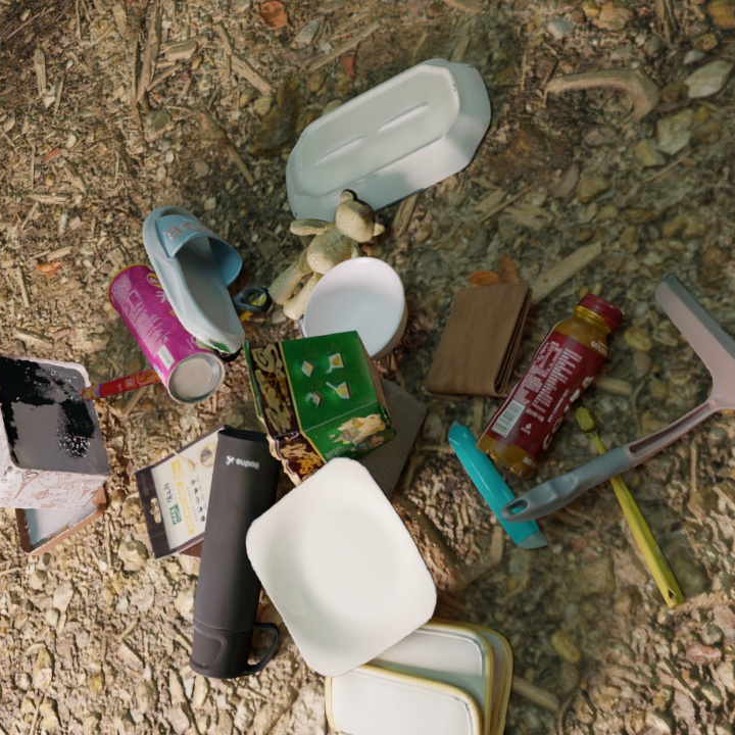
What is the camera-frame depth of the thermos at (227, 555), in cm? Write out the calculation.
Opposite edges: (250, 431), (232, 678)
True size across the line of sight ≈ 25.0 cm
Apparent size = sqrt((250 - 232)^2 + (678 - 431)^2) = 248 px
Focal length ≈ 940 px
Distance = focal length * true size / apparent size = 940 * 25.0 / 248 = 94.8 cm
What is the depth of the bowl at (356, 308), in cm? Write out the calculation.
Opposite edges: (313, 289), (407, 319)
True size across the line of sight ≈ 10.4 cm
Apparent size = sqrt((407 - 313)^2 + (319 - 289)^2) = 99 px
Distance = focal length * true size / apparent size = 940 * 10.4 / 99 = 98.7 cm
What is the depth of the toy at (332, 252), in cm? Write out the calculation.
Opposite edges: (369, 205), (273, 302)
True size across the line of sight ≈ 15.2 cm
Apparent size = sqrt((369 - 273)^2 + (302 - 205)^2) = 136 px
Distance = focal length * true size / apparent size = 940 * 15.2 / 136 = 105.1 cm
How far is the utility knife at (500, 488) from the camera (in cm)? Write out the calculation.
Opposite edges: (450, 428), (536, 548)
True size across the line of sight ≈ 14.0 cm
Apparent size = sqrt((536 - 450)^2 + (548 - 428)^2) = 148 px
Distance = focal length * true size / apparent size = 940 * 14.0 / 148 = 88.9 cm
